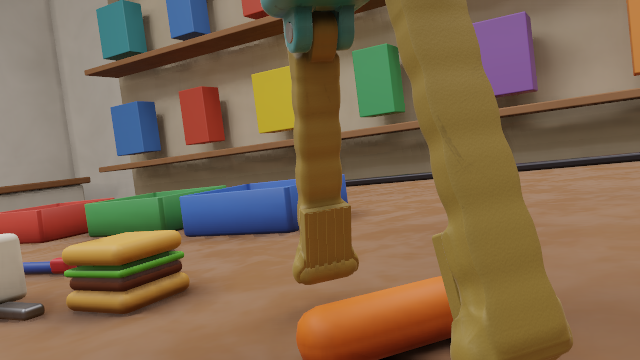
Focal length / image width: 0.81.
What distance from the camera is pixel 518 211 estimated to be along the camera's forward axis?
0.14 metres

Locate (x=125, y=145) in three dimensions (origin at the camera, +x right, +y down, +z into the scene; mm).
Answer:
(-1089, -193, 2927)

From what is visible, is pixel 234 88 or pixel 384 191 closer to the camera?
pixel 384 191

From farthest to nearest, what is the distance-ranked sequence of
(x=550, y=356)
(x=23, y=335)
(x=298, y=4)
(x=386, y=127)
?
1. (x=386, y=127)
2. (x=23, y=335)
3. (x=298, y=4)
4. (x=550, y=356)

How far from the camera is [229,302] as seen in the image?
307 mm

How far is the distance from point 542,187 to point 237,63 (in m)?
2.27

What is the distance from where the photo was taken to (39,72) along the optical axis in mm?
3606

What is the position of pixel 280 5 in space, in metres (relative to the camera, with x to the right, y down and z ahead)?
(-0.017, -0.074, 0.220)

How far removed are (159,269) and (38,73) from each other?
12.570 feet

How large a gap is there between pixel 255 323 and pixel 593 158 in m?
0.83

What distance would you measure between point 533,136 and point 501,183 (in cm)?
209.5

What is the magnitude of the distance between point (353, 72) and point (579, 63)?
942 mm

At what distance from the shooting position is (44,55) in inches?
143.66

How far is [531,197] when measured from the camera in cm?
59.6

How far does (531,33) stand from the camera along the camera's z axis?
1.95 meters

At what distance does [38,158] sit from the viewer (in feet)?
11.64

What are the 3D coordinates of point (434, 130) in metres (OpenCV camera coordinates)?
(0.031, -0.014, 0.143)

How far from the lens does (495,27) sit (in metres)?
1.91

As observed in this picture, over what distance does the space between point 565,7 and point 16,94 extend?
3.29 m

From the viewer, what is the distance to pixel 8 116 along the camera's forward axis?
339.7cm

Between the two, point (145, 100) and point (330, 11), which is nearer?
point (330, 11)

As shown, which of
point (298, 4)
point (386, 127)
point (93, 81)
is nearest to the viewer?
point (298, 4)

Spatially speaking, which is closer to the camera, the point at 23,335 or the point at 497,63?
the point at 23,335
